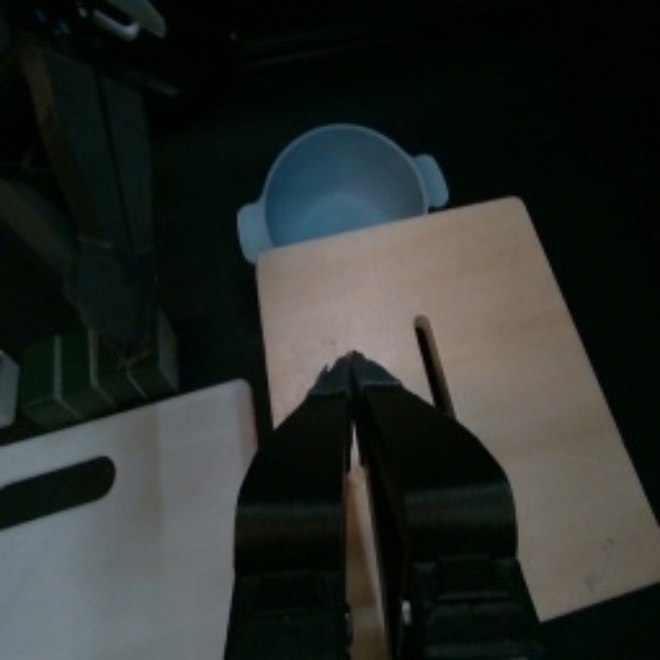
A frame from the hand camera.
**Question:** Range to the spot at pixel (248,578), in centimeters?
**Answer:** 7.1 cm.

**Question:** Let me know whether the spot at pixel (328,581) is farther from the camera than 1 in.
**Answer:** Yes.

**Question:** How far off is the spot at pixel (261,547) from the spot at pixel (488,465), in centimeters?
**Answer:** 4.4 cm.

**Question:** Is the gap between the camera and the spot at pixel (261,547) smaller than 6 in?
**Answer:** Yes.

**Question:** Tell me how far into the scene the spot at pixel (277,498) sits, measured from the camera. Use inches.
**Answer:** 2.9 in.

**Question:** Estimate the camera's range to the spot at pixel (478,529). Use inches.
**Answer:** 2.8 in.

